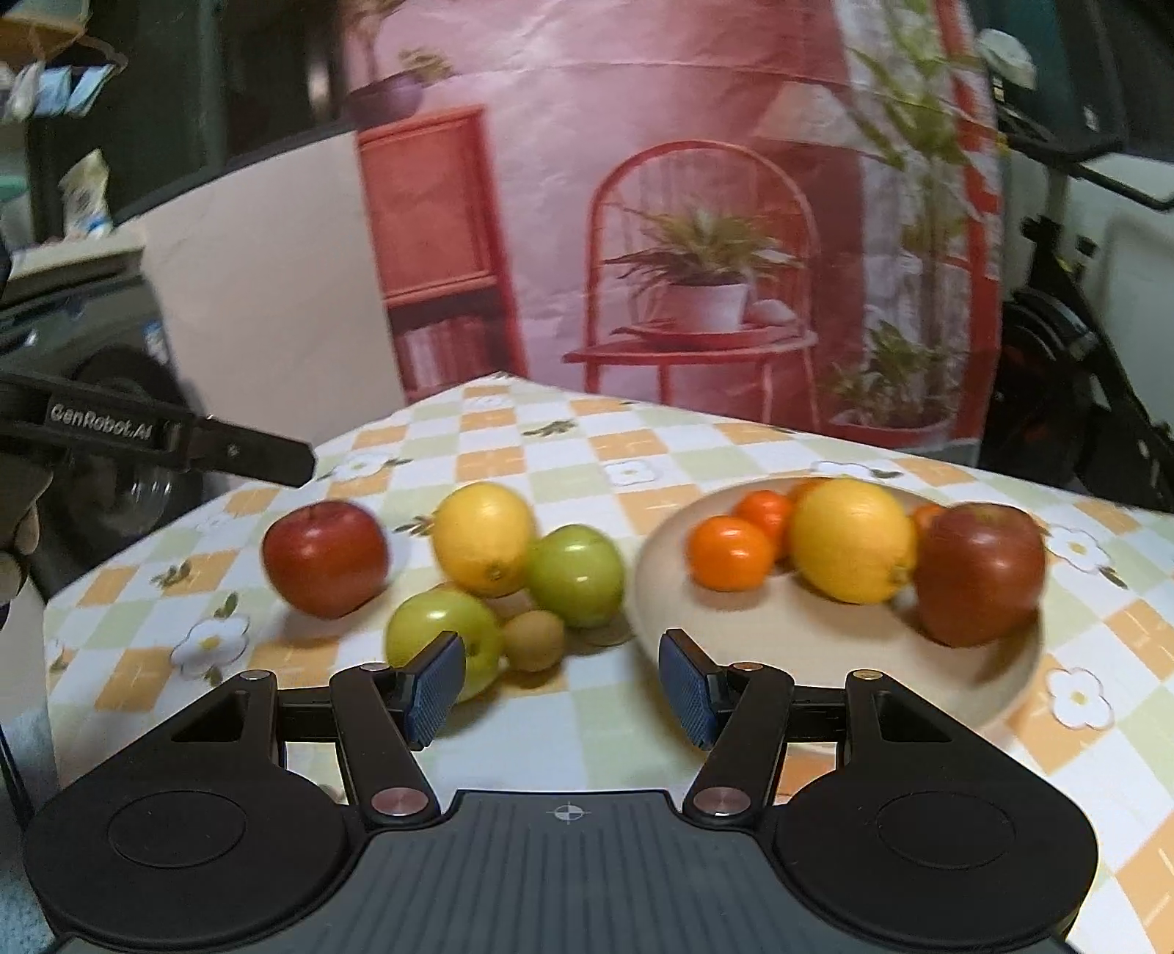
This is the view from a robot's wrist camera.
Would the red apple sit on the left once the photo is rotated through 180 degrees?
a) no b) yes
a) no
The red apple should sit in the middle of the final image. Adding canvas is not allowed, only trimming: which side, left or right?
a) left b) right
b) right
